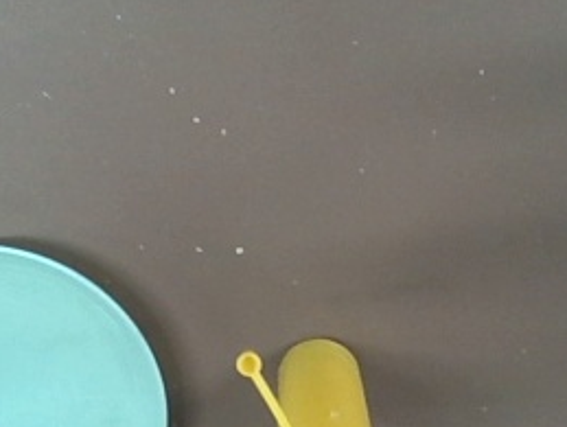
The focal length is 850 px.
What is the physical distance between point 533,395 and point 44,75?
1.099ft

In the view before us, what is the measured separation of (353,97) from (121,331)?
0.185 m

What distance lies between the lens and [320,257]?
483 mm

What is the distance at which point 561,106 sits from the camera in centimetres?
46.1

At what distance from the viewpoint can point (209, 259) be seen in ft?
1.588

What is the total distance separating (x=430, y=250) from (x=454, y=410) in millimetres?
103

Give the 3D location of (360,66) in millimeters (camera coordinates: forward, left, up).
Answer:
(457, -41, 78)

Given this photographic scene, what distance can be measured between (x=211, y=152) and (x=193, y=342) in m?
0.114

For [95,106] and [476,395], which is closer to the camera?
[95,106]

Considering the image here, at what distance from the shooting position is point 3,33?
0.454 m

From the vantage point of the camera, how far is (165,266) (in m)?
0.485

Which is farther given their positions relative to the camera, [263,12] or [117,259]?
[117,259]

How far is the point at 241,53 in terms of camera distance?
45.6cm

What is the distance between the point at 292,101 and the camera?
0.462 metres

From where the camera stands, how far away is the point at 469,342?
494 mm

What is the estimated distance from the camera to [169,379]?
0.503 metres

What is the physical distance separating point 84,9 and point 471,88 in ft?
0.687

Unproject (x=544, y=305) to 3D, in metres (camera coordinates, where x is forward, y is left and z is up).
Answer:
(0.488, -0.151, -0.054)

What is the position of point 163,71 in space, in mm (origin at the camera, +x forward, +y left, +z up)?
(458, 64, 75)

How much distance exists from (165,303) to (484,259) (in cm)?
18.5
